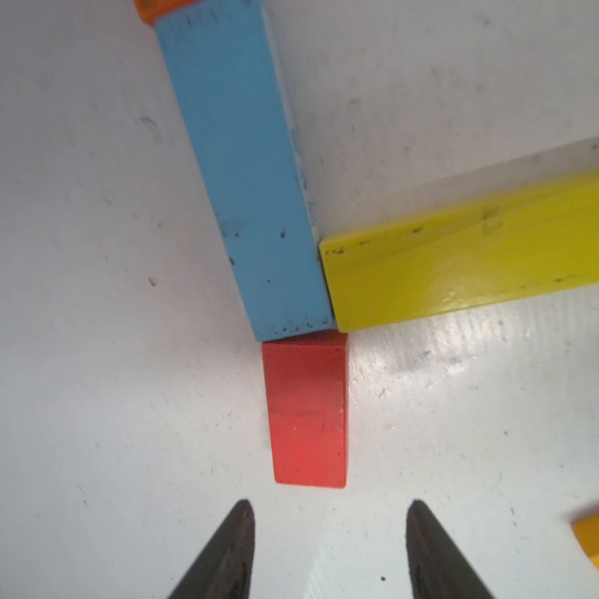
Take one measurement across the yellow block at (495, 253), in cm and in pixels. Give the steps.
Physical size ≈ 2.8 cm
Opposite edges: (485, 198), (505, 300)
Size in the image = sqrt((505 - 485)^2 + (300 - 198)^2) = 104 px
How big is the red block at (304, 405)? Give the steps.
Physical size ≈ 5.7 cm
Opposite edges: (304, 335), (305, 485)
Size in the image = sqrt((305 - 304)^2 + (485 - 335)^2) = 150 px
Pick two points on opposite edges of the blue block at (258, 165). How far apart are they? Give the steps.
Physical size ≈ 2.8 cm
Opposite edges: (203, 179), (297, 156)
Size in the image = sqrt((297 - 203)^2 + (179 - 156)^2) = 97 px
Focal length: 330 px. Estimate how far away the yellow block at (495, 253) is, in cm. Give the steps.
Depth = focal length * physical size / size in the image = 330 * 2.8 / 104 = 8.9 cm
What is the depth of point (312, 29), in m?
0.090
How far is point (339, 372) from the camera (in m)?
0.113
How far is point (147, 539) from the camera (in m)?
0.182
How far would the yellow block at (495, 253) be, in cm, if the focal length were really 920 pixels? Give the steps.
Depth = focal length * physical size / size in the image = 920 * 2.8 / 104 = 24.8 cm
